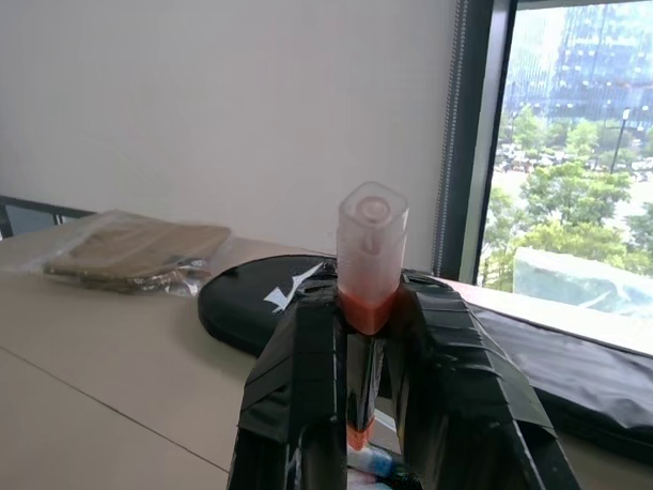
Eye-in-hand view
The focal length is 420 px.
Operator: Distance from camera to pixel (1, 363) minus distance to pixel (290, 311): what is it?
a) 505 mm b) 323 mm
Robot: b) 323 mm
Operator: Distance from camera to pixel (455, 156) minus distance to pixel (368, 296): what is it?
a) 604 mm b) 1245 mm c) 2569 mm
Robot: a) 604 mm
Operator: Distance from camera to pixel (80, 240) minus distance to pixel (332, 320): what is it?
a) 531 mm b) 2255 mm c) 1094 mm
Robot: a) 531 mm
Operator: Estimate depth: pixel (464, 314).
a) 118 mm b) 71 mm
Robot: b) 71 mm
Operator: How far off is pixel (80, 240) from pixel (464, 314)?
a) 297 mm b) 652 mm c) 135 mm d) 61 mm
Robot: b) 652 mm
